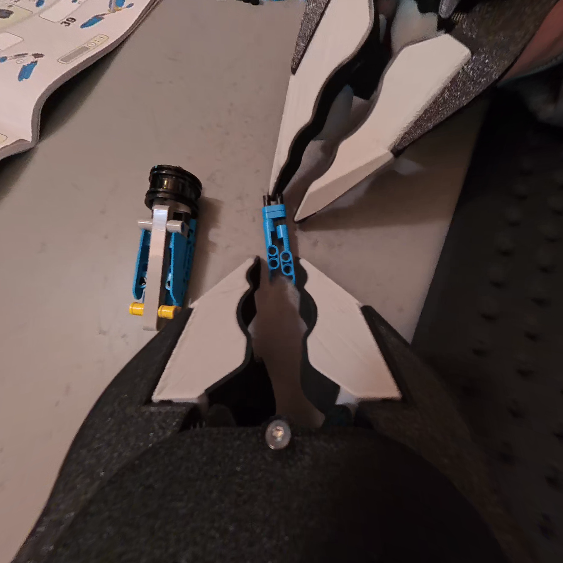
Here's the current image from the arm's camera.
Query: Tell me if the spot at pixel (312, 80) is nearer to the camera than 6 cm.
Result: No
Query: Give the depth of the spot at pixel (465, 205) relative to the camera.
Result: Approx. 16.3 cm
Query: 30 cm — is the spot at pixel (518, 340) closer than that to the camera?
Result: Yes
